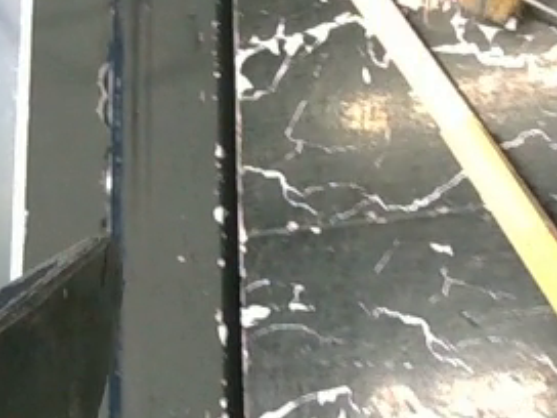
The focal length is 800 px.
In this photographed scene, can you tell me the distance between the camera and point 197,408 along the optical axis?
13.57 inches

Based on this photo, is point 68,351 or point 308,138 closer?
point 68,351

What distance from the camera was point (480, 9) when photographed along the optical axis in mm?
287

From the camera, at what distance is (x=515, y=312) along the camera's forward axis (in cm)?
27.7

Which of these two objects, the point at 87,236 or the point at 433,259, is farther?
the point at 87,236

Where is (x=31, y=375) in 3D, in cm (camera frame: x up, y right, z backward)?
(-2.3, -3.3, -11.5)

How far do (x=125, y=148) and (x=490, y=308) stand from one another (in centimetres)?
19.0

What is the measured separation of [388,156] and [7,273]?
0.698 feet

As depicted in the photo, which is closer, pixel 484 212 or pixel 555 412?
pixel 555 412

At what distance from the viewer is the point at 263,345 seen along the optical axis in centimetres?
33.3

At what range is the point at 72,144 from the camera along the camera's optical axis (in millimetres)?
403

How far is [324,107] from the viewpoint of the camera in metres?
0.330

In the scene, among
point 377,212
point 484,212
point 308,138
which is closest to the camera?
point 484,212

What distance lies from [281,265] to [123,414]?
0.331 ft

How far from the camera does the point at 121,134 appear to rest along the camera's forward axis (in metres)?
0.388

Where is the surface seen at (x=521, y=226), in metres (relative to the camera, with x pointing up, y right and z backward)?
(-0.006, 0.081, -0.262)

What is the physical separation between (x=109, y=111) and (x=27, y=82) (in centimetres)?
6.5

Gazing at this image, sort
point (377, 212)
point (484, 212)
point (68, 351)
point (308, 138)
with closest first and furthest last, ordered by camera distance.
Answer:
point (68, 351)
point (484, 212)
point (377, 212)
point (308, 138)

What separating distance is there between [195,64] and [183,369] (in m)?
0.135

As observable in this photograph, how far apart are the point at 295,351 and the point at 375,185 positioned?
0.240ft

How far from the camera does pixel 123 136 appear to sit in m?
0.387

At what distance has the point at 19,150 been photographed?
42.4 centimetres

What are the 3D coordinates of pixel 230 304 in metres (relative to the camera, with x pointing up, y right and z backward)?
(-0.040, -0.020, -0.344)
